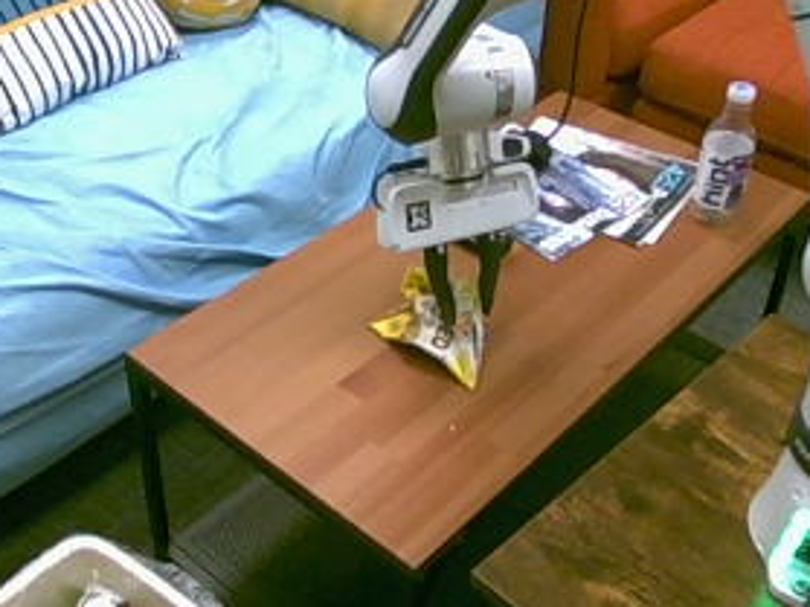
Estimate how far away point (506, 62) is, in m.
1.147
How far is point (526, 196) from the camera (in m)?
1.316
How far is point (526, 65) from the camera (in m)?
1.155
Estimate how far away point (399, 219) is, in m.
1.243
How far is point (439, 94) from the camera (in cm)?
110.6
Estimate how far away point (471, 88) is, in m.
1.129
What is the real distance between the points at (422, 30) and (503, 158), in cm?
25.4
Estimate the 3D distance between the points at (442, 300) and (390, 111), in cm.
27.2
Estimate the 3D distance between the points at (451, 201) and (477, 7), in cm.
30.8
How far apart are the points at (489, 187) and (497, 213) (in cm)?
3.2
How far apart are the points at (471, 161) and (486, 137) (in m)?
0.032
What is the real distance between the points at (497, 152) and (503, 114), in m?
0.112
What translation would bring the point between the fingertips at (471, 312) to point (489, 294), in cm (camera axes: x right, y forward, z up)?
2.1, 0.5, 2.0
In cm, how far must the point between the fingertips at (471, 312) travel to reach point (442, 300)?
4.4
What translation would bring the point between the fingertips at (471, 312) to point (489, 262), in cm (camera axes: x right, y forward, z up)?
1.9, -0.9, 5.7
